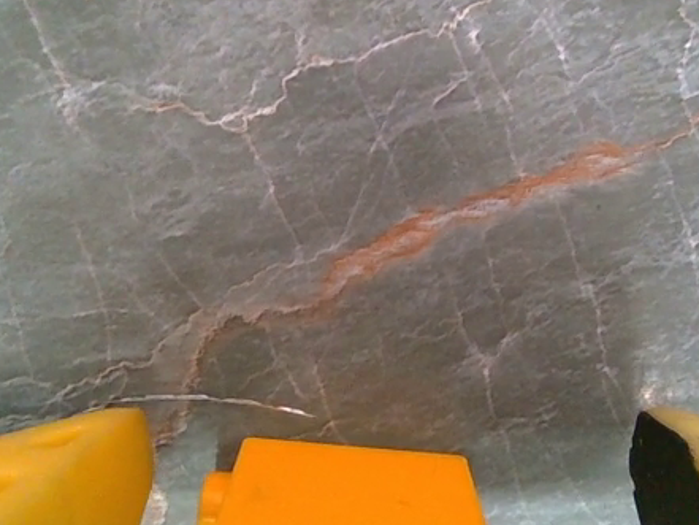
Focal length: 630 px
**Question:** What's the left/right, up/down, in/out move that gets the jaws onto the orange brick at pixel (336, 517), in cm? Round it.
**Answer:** Left 1 centimeter, down 0 centimeters and back 1 centimeter

